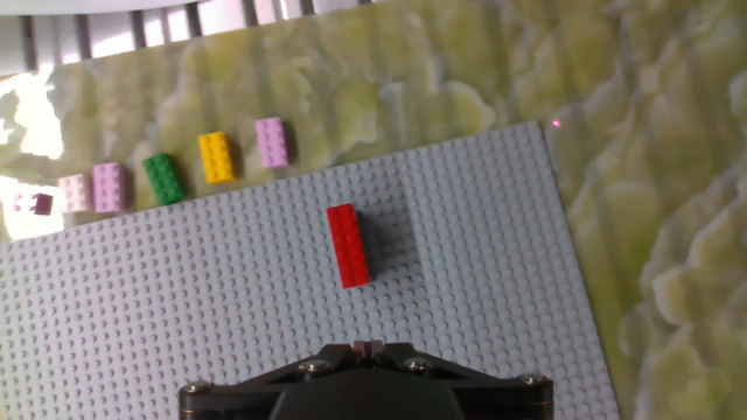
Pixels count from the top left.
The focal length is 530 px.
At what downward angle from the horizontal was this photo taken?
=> Approx. 82 deg.
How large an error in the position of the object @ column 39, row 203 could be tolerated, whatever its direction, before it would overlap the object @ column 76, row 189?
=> Approx. 1.3 cm.
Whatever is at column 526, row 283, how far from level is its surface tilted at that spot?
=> Approx. 0 deg.
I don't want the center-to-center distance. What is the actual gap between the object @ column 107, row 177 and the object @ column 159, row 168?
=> Approx. 1.7 cm.
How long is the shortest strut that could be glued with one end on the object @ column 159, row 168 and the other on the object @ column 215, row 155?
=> Approx. 1.7 cm.
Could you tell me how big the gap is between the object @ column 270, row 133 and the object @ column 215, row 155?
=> Approx. 1.9 cm.
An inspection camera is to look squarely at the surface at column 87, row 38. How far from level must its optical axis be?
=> Approx. 90 deg.
